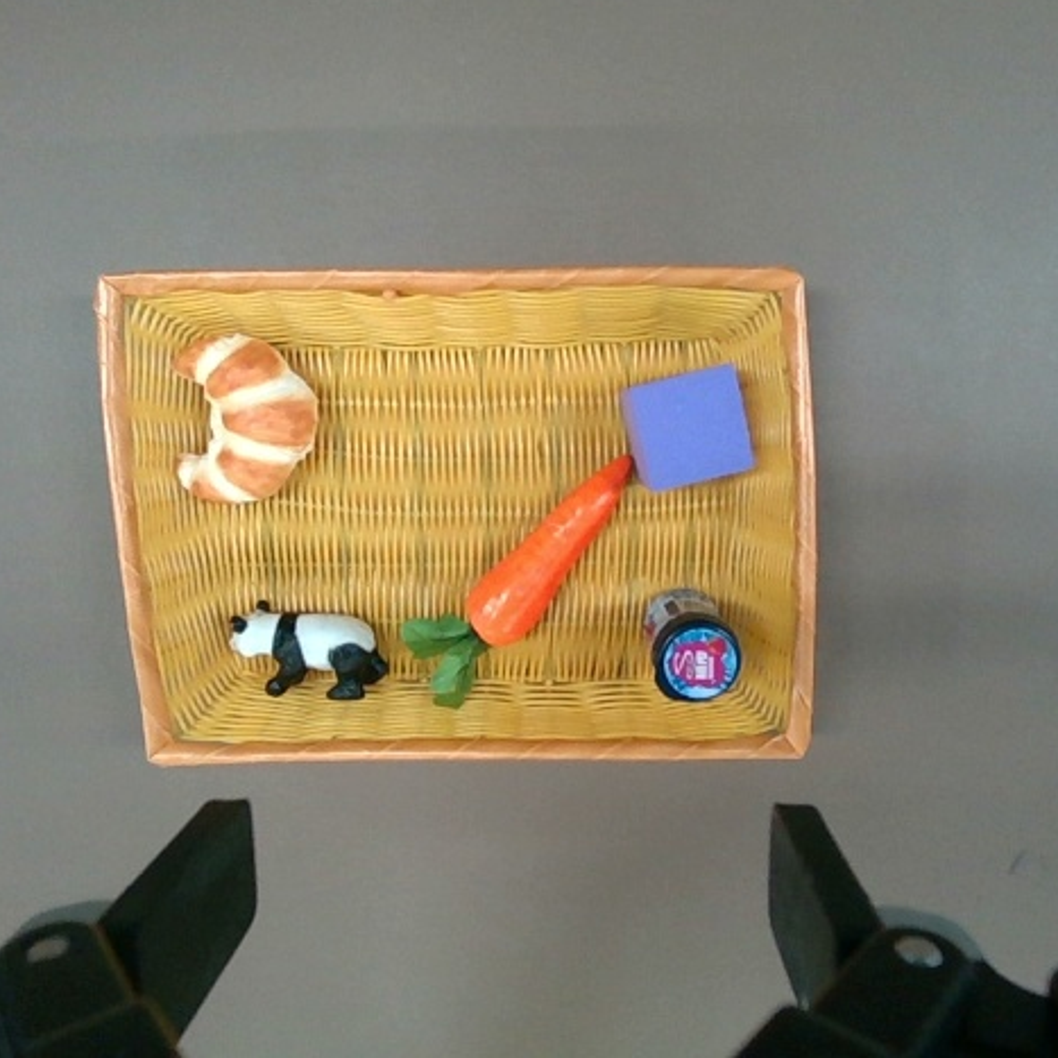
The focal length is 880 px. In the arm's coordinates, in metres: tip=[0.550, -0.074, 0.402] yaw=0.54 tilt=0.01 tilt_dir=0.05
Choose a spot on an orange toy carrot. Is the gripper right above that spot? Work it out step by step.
Orange toy carrot: at (506, 603)
Where the gripper would land: (543, 572)
Offset right in the picture ≈ -0.022 m
Offset up in the picture ≈ -0.018 m
Picture right, in the arm's axes = (cos(yaw), sin(yaw)) = (cos(0.54), sin(0.54)) = (0.858, 0.514)
Picture up, in the arm's axes = (-sin(yaw), cos(yaw)) = (-0.514, 0.858)
Move = offset right × picture right + offset up × picture up = -0.022 × (0.858, 0.514) + (-0.018) × (-0.514, 0.858) = (-0.010, -0.027) m
Target = tip + move = (0.550, -0.074) + (-0.010, -0.027) = (0.540, -0.101) m
Distance to move = √((-0.010)² + (-0.027)²) = 0.029 m
Lined up (within 0.02 m)? 0.029 ≥ 0.02, so no
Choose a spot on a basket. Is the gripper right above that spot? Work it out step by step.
Basket: at (465, 388)
Where the gripper would land: (543, 572)
Offset right in the picture ≈ -0.048 m
Offset up in the picture ≈ 0.111 m
Picture right, in the arm's axes = (cos(yaw), sin(yaw)) = (cos(0.54), sin(0.54)) = (0.858, 0.514)
Picture up, in the arm's axes = (-sin(yaw), cos(yaw)) = (-0.514, 0.858)
Move = offset right × picture right + offset up × picture up = -0.048 × (0.858, 0.514) + 0.111 × (-0.514, 0.858) = (-0.098, 0.071) m
Target = tip + move = (0.550, -0.074) + (-0.098, 0.071) = (0.452, -0.003) m
Distance to move = √((-0.098)² + 0.071²) = 0.121 m
Lined up (within 0.02 m)? 0.121 ≥ 0.02, so no
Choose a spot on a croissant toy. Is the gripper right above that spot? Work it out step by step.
Croissant toy: at (266, 406)
Where the gripper would land: (543, 572)
Offset right in the picture ≈ -0.157 m
Offset up in the picture ≈ 0.100 m
Picture right, in the arm's axes = (cos(yaw), sin(yaw)) = (cos(0.54), sin(0.54)) = (0.858, 0.514)
Picture up, in the arm's axes = (-sin(yaw), cos(yaw)) = (-0.514, 0.858)
Move = offset right × picture right + offset up × picture up = -0.157 × (0.858, 0.514) + 0.100 × (-0.514, 0.858) = (-0.186, 0.005) m
Target = tip + move = (0.550, -0.074) + (-0.186, 0.005) = (0.364, -0.069) m
Distance to move = √((-0.186)² + 0.005²) = 0.186 m
Lined up (within 0.02 m)? 0.186 ≥ 0.02, so no
